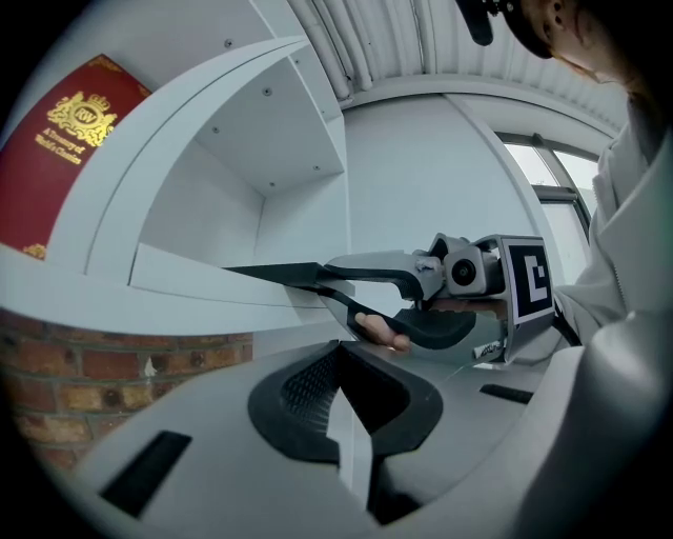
Between the surface at 317,372 and the surface at 375,212, which is nearer the lens? Use a full sentence.

Between the surface at 375,212 and the surface at 317,372, the one closer to the camera is the surface at 317,372.

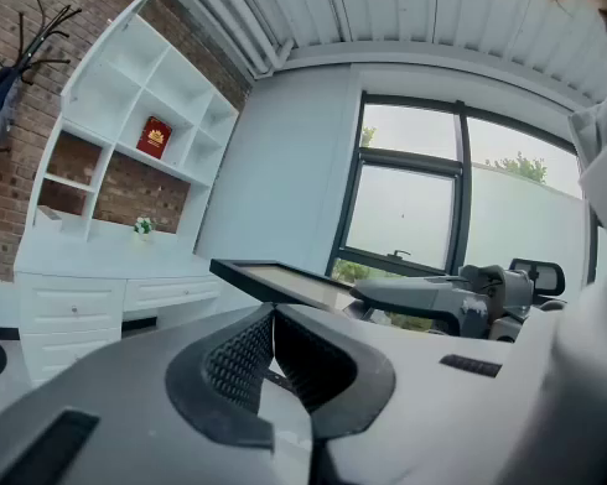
Between the surface at 227,235 and the surface at 115,160, which is nearer the lens? Use a full sentence.

Between the surface at 115,160 and the surface at 227,235, the one closer to the camera is the surface at 115,160.

